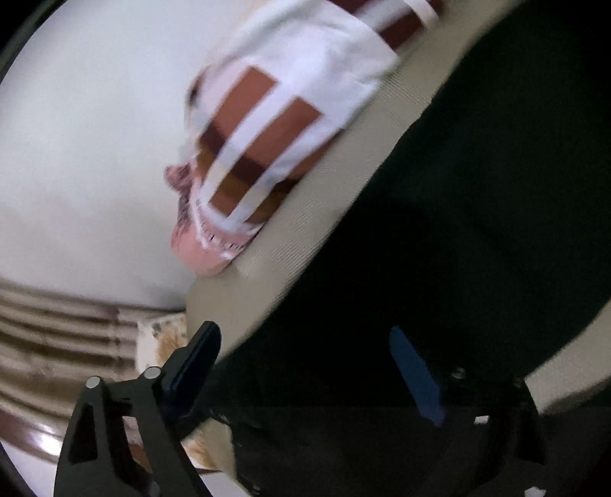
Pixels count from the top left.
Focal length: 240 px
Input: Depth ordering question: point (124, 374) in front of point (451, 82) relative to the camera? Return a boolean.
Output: false
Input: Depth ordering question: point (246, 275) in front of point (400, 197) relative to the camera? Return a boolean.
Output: false
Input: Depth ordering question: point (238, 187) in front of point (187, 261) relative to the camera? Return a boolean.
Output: true
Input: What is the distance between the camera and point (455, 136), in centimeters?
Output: 12.0 centimetres
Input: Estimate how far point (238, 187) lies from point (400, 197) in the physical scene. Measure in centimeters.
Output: 15.4 centimetres
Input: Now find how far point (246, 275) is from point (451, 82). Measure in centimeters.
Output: 33.2 centimetres
